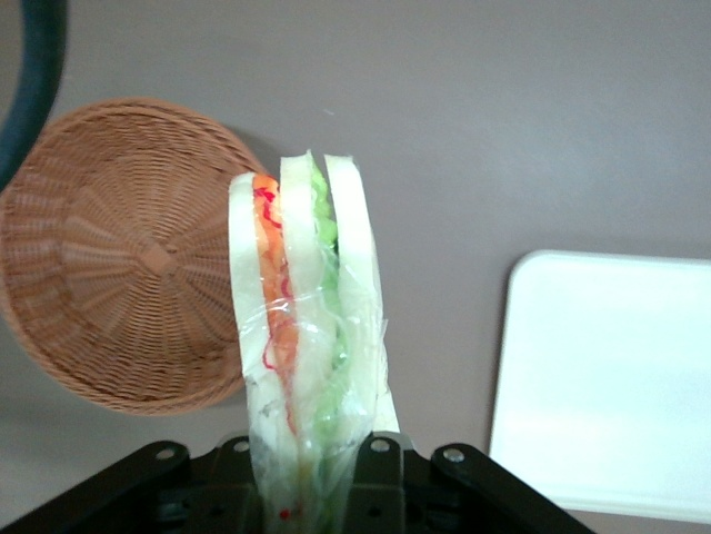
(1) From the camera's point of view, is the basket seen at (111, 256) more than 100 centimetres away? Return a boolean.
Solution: False
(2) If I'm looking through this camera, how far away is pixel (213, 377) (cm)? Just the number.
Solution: 41.4
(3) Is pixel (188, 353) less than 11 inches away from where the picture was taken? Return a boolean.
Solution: False
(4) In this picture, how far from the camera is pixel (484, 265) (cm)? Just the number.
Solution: 42.9
